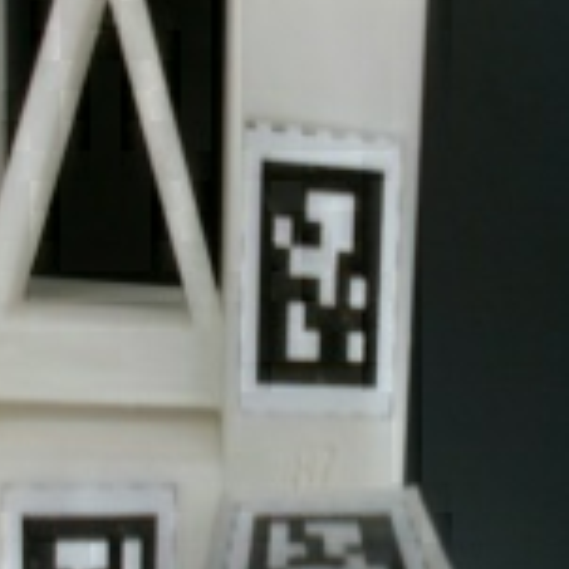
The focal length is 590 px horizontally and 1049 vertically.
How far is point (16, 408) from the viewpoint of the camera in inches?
3.96

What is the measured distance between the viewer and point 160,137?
0.100m

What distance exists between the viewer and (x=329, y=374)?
98mm

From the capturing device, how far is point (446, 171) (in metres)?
0.183

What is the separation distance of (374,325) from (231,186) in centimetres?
2.7

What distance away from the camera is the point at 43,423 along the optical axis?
0.099 metres

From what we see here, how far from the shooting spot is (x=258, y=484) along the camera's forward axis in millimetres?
98

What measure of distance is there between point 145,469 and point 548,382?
0.465ft

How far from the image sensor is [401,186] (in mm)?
97

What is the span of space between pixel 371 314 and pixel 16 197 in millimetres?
58

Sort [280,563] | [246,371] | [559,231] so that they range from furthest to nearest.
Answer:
[559,231], [246,371], [280,563]

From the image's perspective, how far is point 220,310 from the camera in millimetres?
103

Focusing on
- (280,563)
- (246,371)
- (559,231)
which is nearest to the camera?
(280,563)

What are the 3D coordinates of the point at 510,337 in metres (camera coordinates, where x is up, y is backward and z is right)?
(-0.009, -0.187, 0.072)

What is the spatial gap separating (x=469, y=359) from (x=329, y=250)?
0.106 meters

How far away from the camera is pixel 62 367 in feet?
0.330

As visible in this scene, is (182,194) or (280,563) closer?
(280,563)

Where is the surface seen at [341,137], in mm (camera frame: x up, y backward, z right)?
(13, -95, 9)

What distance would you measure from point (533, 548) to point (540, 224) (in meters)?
0.062

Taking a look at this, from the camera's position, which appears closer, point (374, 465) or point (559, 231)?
point (374, 465)

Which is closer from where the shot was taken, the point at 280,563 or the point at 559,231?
the point at 280,563

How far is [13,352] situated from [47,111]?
23mm

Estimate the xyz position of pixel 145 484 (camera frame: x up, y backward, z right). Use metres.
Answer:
(-0.018, -0.096, -0.022)
